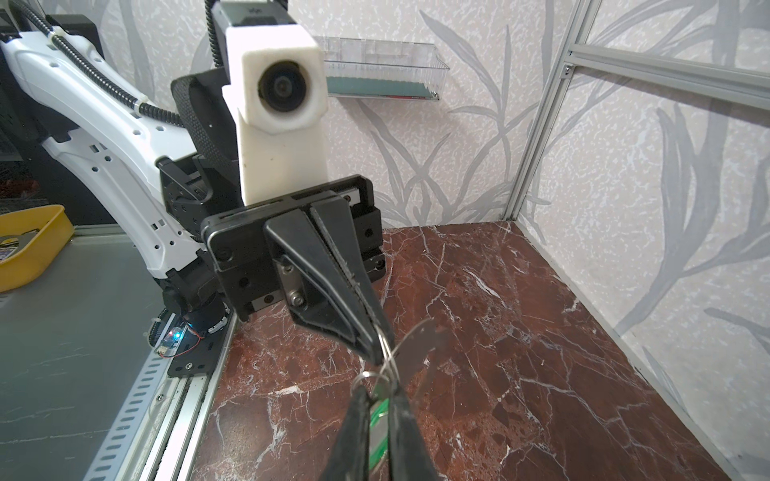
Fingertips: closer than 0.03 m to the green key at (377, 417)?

Yep

